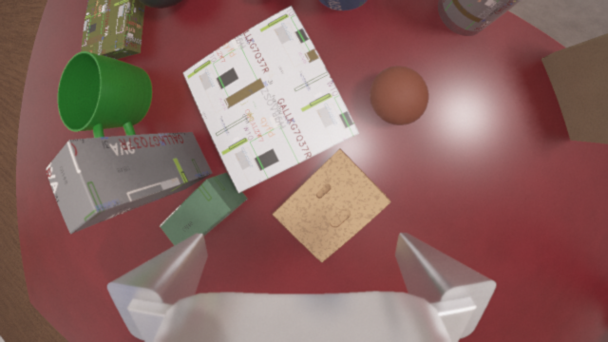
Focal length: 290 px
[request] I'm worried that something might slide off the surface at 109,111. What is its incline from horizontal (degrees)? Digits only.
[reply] 88
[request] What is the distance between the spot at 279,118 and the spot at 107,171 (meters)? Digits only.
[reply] 0.126
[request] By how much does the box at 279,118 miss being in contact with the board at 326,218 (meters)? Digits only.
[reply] 0.004
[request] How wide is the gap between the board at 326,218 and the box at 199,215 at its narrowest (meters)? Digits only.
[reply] 0.027
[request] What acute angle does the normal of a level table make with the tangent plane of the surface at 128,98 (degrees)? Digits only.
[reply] 3
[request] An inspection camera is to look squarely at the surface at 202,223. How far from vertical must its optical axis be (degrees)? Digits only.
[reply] 1
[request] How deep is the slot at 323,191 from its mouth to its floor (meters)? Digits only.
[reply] 0.005
